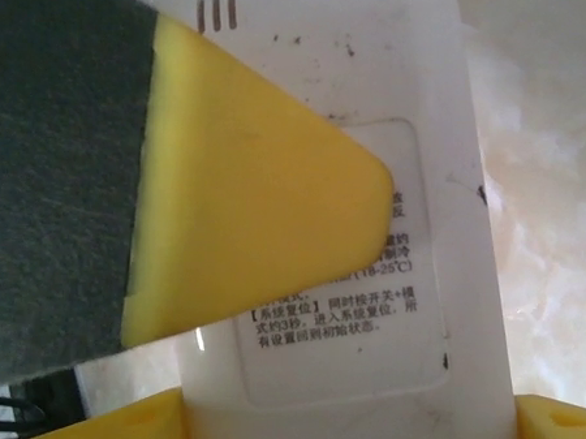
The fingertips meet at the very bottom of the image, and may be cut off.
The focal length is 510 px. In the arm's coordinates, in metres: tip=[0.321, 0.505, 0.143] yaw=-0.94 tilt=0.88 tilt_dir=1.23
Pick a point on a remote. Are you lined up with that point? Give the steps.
Remote: at (324, 51)
Going straight down, the gripper lands at: (354, 419)
Gap right in the picture ≈ 0.012 m, after correcting for the viewing angle (in raw pixels, the point is left of the landing spot)
Gap up in the picture ≈ 0.058 m
Picture right, in the arm's axes = (cos(yaw), sin(yaw)) = (cos(-0.94), sin(-0.94)) = (0.590, -0.808)
Picture up, in the arm's axes = (-sin(yaw), cos(yaw)) = (0.808, 0.590)
Move = gap right * picture right + gap up * picture up = 0.012 * (0.590, -0.808) + 0.058 * (0.808, 0.590) = (0.054, 0.025) m
New position = tip + move = (0.321, 0.505) + (0.054, 0.025) = (0.375, 0.530) m
Distance to move = sqrt(0.054^2 + 0.025^2) = 0.060 m
Lined up (within 0.02 m)? 0.060 >= 0.02, so no
